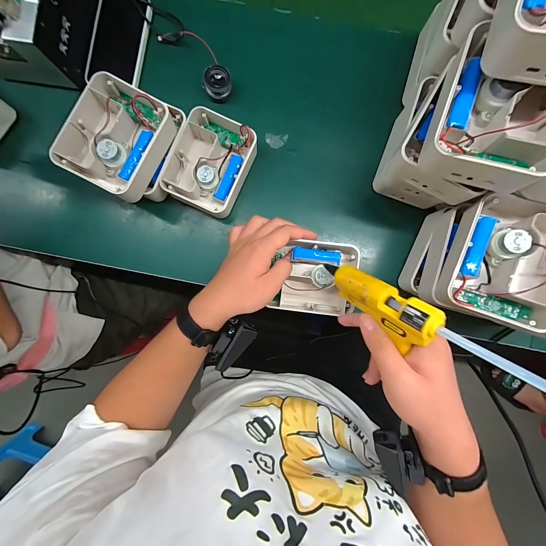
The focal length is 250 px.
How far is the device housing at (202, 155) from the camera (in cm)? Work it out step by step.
Endpoints: (228, 118), (189, 205)
Real size ≈ 13.9 cm
Size in the image = √((228 - 189)² + (205 - 118)²) = 95 px
Depth = focal length × real size / size in the image = 250 × 13.9 / 95 = 36.6 cm
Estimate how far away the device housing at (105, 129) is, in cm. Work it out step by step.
Endpoints: (141, 90), (90, 182)
Real size ≈ 13.3 cm
Size in the image = √((141 - 90)² + (182 - 90)²) = 105 px
Depth = focal length × real size / size in the image = 250 × 13.3 / 105 = 31.7 cm
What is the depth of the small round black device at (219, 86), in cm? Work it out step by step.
Endpoints: (217, 64), (217, 102)
Real size ≈ 5.6 cm
Size in the image = 102 - 64 = 38 px
Depth = focal length × real size / size in the image = 250 × 5.6 / 38 = 36.8 cm
